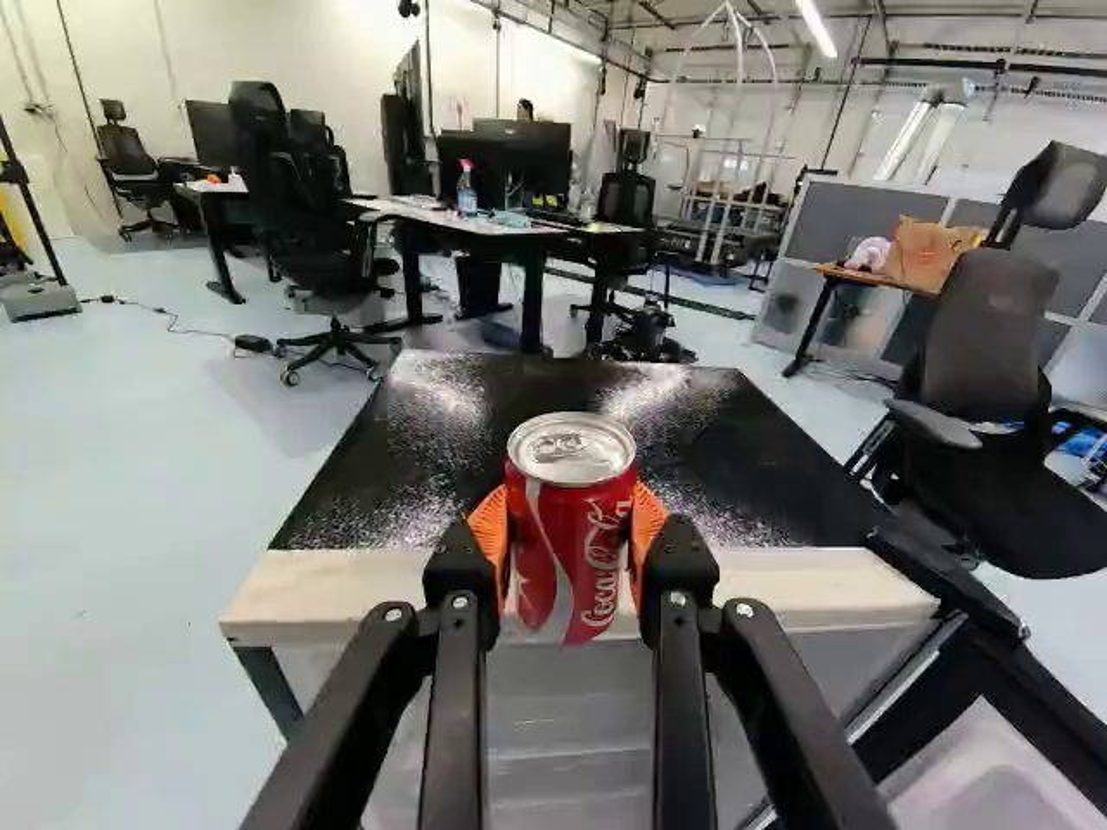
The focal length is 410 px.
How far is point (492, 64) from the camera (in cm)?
549.5
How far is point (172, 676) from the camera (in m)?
0.880
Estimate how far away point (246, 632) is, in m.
0.210
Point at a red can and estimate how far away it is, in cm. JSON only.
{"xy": [571, 459], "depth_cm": 17.2}
